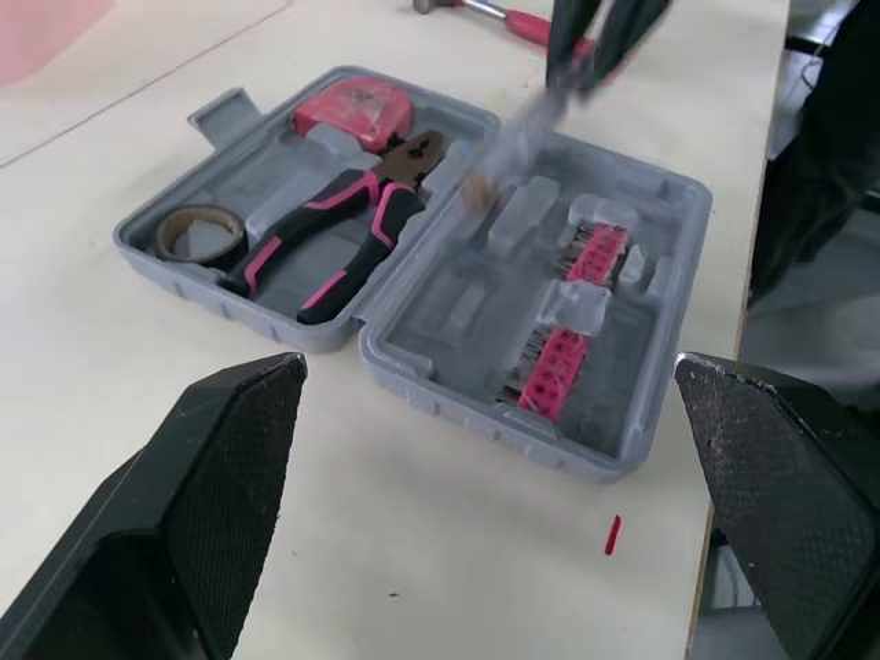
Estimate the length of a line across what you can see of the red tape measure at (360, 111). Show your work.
True span ≈ 6.0 cm
Edges: (311, 99), (410, 125)
Span in pixels = √((410 − 311)² + (125 − 99)²) = 102 px
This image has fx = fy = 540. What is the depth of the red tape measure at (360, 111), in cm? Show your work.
Distance = focal length × true span / span in pixels = 540 × 6.0 / 102 = 31.8 cm
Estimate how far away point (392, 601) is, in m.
0.173
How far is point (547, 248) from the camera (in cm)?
27.4
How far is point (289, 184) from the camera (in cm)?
27.6
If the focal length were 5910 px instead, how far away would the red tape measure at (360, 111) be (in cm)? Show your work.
Distance = focal length × true span / span in pixels = 5910 × 6.0 / 102 = 347.6 cm
